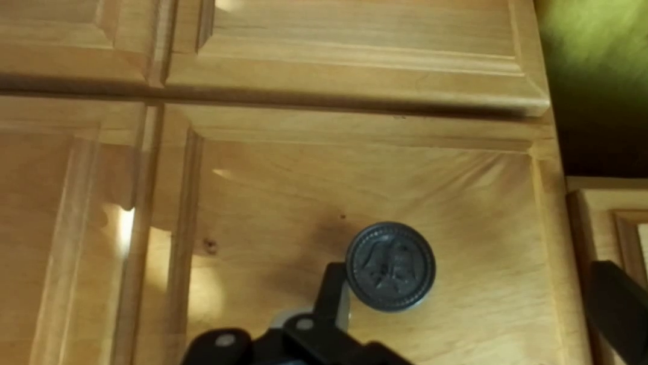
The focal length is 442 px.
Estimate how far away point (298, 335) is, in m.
0.109
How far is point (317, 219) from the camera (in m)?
0.170
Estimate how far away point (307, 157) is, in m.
0.177
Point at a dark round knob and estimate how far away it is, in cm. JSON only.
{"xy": [390, 266], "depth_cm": 14.9}
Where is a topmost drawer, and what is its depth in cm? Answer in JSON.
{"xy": [458, 194], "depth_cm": 18.3}
